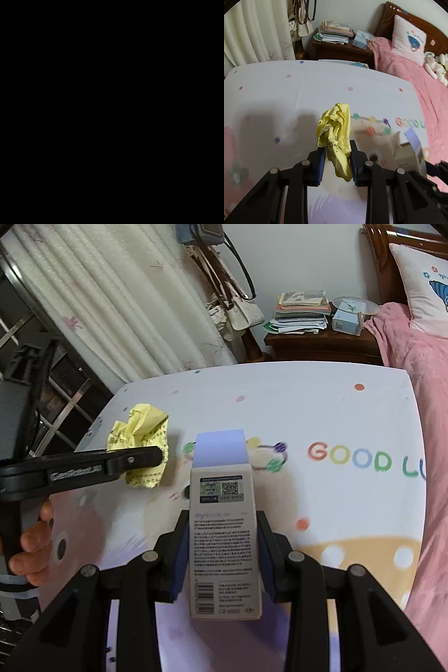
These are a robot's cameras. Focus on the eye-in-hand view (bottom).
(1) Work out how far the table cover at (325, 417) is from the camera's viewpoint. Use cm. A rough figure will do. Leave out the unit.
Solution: 20
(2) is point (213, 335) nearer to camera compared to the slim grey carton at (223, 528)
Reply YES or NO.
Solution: NO
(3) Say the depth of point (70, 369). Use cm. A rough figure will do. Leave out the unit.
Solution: 58
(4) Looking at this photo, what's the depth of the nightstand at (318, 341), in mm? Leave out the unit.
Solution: 647
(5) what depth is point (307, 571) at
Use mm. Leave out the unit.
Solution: 63
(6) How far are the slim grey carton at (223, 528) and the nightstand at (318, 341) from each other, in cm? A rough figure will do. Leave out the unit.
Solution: 78
